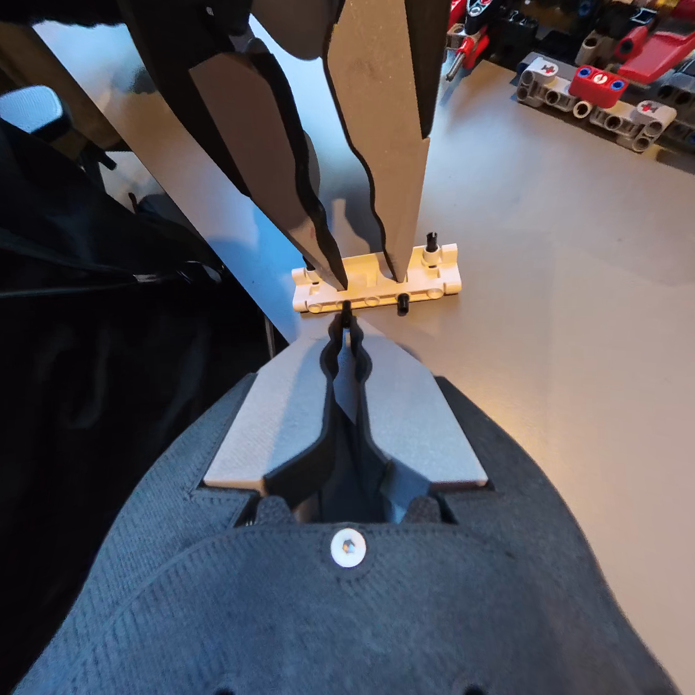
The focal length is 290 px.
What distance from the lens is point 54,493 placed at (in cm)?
14.5

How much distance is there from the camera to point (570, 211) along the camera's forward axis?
0.15 m

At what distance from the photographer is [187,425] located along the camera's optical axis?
19.7 cm

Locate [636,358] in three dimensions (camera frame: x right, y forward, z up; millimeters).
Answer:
(124, 125, -5)

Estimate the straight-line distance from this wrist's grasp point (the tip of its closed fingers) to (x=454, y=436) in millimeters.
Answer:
90

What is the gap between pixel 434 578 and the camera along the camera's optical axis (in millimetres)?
46

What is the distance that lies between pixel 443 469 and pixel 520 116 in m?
0.20

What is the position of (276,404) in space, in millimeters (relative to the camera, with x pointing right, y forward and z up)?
(-20, 84, -16)

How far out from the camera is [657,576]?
0.356 ft

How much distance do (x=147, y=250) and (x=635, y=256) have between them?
28.7cm

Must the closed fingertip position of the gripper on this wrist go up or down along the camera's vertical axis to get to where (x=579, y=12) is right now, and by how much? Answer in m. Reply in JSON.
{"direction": "up", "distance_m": 0.139}

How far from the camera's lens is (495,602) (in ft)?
0.14

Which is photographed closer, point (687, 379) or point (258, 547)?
point (258, 547)

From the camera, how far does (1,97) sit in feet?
1.01

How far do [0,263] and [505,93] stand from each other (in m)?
0.28

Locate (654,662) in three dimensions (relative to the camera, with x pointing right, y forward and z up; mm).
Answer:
(44, 42, -45)

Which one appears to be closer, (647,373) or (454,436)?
(454,436)

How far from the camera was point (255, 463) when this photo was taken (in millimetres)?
68

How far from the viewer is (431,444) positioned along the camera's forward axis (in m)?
0.07

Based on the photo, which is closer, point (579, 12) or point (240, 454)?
point (240, 454)

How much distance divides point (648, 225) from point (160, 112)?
34.4 centimetres

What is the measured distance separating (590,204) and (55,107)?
47.1cm

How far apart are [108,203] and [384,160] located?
217mm

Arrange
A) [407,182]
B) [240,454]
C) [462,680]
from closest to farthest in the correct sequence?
[462,680] → [240,454] → [407,182]

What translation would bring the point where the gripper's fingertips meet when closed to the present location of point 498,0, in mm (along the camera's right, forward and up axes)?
(80, 0, 168)

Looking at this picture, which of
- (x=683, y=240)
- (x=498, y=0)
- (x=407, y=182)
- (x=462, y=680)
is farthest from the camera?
(x=498, y=0)

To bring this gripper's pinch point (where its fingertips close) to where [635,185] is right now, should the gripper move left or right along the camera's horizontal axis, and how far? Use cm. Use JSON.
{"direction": "right", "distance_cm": 13.9}
